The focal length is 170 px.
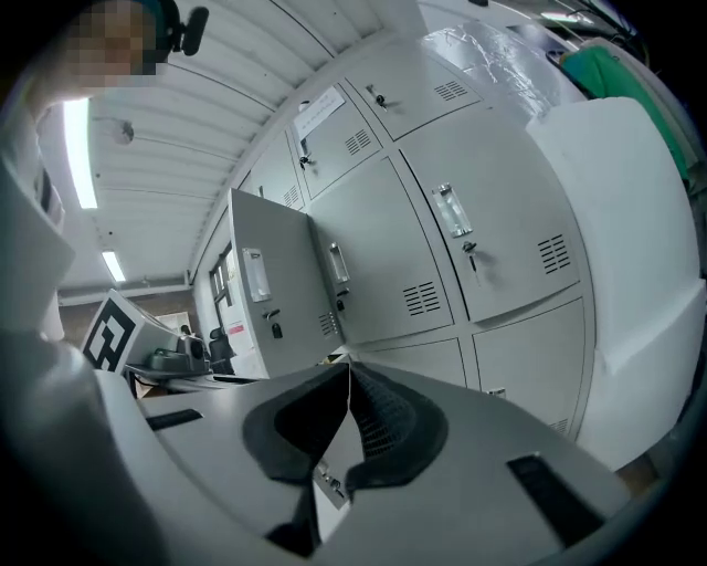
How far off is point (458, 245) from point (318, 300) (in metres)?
0.346

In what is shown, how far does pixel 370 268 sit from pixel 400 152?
0.961 ft

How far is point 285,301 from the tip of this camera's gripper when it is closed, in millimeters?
265

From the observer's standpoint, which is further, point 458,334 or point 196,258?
point 196,258

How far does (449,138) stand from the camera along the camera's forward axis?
269mm

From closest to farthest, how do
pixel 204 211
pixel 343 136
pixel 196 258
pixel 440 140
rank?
pixel 440 140
pixel 343 136
pixel 204 211
pixel 196 258

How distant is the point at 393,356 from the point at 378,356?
0.141 feet

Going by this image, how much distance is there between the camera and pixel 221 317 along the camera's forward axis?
3.046m

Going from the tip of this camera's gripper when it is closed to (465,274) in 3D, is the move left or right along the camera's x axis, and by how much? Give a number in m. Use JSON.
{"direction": "right", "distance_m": 0.231}

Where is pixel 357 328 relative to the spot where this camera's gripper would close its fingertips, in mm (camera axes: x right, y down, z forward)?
(25, 74, 324)

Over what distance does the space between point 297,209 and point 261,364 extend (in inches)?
18.51

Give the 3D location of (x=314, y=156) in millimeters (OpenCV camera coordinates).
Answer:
(-119, -410, 470)

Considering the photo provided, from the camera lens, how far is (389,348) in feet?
1.295

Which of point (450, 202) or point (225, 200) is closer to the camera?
point (450, 202)

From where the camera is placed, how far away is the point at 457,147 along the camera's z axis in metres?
0.263

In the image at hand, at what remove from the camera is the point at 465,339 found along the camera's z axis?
0.300 meters

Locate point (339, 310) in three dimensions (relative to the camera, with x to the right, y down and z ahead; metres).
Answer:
(-0.026, 0.073, 0.409)

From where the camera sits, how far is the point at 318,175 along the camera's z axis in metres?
0.466

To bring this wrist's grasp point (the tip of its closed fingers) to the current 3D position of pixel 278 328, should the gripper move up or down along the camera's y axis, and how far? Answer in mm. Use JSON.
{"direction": "down", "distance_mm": 31}

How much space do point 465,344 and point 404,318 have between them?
0.472 ft

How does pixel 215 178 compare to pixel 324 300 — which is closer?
pixel 324 300

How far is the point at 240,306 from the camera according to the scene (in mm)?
1517

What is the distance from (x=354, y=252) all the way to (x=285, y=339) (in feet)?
0.846

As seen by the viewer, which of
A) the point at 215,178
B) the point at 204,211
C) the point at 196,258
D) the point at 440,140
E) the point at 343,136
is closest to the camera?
the point at 440,140

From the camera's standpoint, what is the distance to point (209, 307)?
300.3 cm

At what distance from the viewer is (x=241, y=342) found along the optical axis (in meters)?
1.433

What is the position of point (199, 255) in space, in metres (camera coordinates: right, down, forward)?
(-2.928, -0.482, 2.575)
